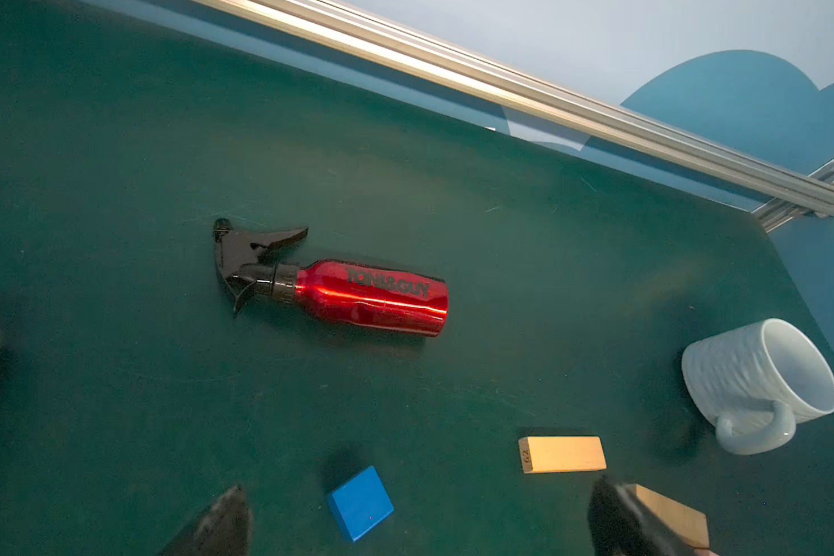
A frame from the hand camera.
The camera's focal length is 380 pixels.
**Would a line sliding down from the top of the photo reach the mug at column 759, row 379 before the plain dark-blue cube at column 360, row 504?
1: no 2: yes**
2

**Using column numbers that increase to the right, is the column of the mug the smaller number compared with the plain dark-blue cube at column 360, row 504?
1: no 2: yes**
1

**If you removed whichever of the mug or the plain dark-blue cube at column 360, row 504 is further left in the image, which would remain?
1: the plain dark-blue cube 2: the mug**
2

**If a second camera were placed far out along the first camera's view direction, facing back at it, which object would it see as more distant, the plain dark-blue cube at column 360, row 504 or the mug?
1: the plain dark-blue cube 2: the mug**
1

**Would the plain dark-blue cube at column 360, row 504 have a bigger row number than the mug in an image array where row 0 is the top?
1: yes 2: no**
1

